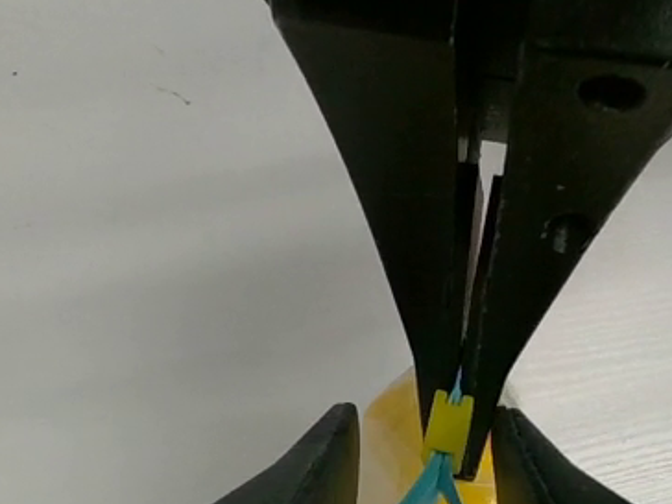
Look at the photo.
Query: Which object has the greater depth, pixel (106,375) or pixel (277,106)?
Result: Pixel (277,106)
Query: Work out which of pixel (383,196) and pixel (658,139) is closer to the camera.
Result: Pixel (658,139)
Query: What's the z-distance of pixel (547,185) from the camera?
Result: 0.103 m
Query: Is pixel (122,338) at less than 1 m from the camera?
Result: Yes
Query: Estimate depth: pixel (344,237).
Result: 0.411 m
